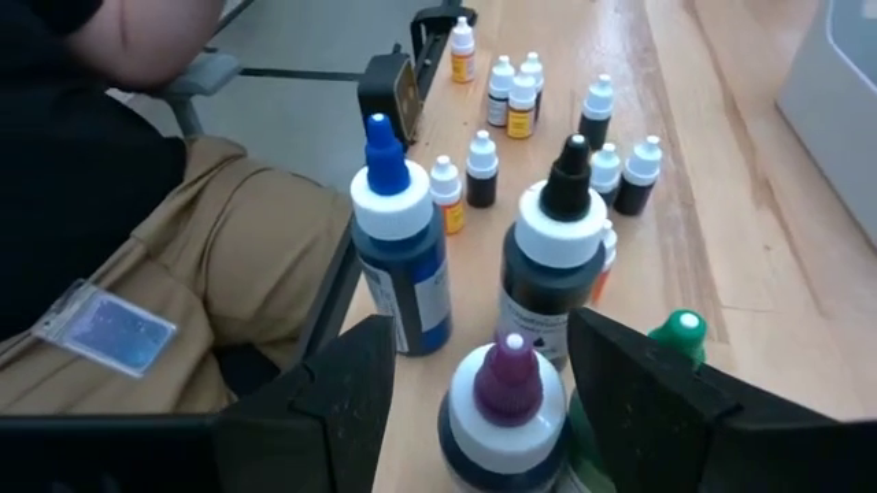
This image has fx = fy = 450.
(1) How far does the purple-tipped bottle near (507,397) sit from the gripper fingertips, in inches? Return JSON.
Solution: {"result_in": 0.7}
